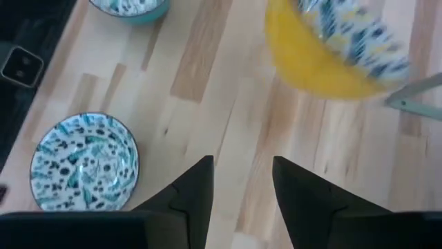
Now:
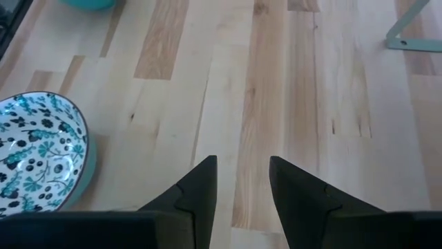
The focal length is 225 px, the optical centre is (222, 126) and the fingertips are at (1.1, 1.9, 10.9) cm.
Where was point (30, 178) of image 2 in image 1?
[85, 172]
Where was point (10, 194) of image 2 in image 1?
[73, 184]
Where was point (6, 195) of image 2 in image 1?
[70, 185]
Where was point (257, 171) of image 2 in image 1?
[260, 195]
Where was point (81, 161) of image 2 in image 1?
[125, 166]
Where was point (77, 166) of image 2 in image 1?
[122, 169]
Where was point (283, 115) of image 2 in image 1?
[289, 150]
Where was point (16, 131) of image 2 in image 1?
[77, 136]
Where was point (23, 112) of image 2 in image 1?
[84, 124]
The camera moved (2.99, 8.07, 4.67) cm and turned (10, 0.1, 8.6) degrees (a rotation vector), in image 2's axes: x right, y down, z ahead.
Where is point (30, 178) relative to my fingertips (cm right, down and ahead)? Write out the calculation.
Same point in image 1: (85, 172)
Lens distortion: small
Corrected for the turn = (85, 172) rotated by (-10, -0.1, -8.6) degrees = (88, 237)
Shift in y = 237 − 178 = 59 px
Pixels from centre = 237 − 126 = 111 px
Depth = (focal length × move down − pixels from centre × move ahead) / shift = (225 × 8.07 − 111 × 4.67) / 59 = (1815.75 − 518.37) / 59 = 1297.38 / 59 = 22.0 cm
Right of the camera ≈ -19.0 cm
Down from the camera ≈ 5.1 cm
From the fingertips = (right, down, depth) − fingertips = (-19.0, 5.1, 22.0) − (1.1, 1.9, 10.9) = (-20.1, 3.2, 11.1) cm
Between the fingers? no
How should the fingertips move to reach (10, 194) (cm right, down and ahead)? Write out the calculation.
Same point in image 1: (73, 184)
Lens distortion: small
Corrected for the turn = (73, 184) rotated by (-10, -0.1, -8.6) degrees = (76, 252)
Shift in x = 76 − 10 = 66 px
Pixels from centre = 76 − 222 = -146 px
Depth = (focal length × move right − pixels from centre × move ahead) / shift = (225 × 2.99 − (-146) × 4.67) / 66 = (672.75 − (-681.82)) / 66 = 1354.57 / 66 = 20.5 cm
Right of the camera ≈ -19.5 cm
Down from the camera ≈ 6.3 cm
From the fingertips = (right, down, depth) − fingertips = (-19.5, 6.3, 20.5) − (1.1, 1.9, 10.9) = (-20.6, 4.4, 9.6) cm
Between the fingers? no
